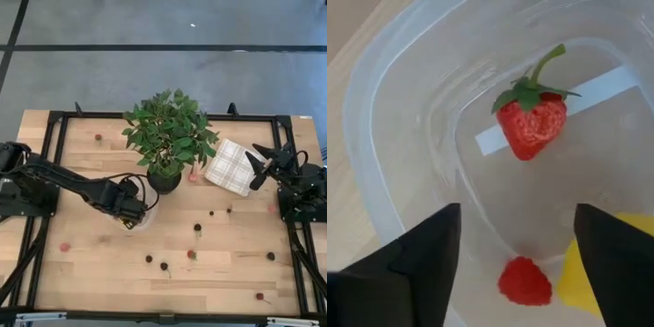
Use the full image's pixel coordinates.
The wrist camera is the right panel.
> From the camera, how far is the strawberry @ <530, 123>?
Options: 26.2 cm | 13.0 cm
13.0 cm
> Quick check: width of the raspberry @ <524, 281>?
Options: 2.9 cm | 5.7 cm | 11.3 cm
2.9 cm
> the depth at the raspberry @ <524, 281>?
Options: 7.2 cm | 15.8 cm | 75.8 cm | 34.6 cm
15.8 cm
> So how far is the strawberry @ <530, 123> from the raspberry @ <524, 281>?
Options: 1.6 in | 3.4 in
3.4 in
